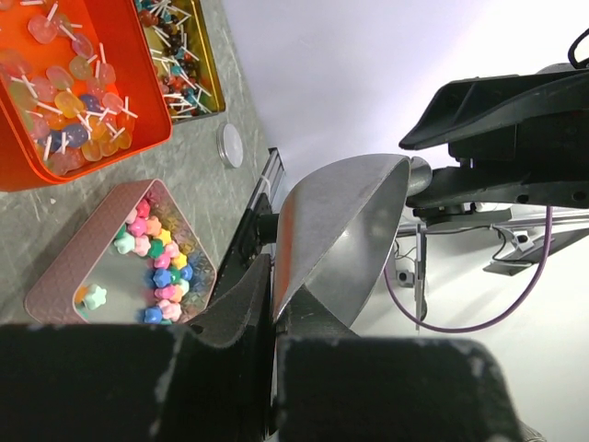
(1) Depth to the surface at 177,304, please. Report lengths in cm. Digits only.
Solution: 45.2
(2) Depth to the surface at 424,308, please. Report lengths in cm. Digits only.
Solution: 111.9
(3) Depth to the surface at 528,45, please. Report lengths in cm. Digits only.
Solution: 72.6
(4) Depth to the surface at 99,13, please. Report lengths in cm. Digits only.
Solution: 37.4
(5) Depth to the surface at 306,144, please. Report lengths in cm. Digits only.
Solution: 94.9
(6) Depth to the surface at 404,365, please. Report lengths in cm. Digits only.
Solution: 3.2
